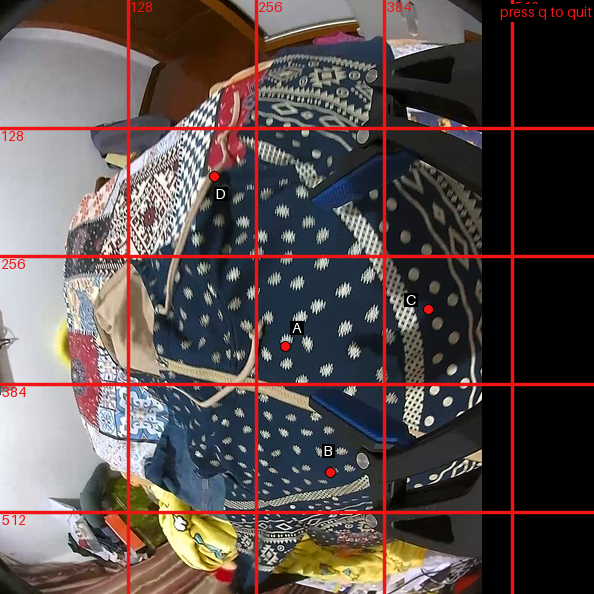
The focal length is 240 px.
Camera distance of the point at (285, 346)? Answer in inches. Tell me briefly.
Maybe 7.7 inches.

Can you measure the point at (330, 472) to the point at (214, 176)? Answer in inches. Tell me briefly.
Somewhere around 12.0 inches.

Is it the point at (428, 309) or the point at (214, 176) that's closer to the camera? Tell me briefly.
The closer one is the point at (428, 309).

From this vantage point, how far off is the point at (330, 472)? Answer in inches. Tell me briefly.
I'd estimate 7.1 inches.

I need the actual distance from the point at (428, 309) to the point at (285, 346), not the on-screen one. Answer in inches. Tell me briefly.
approx 4.7 inches

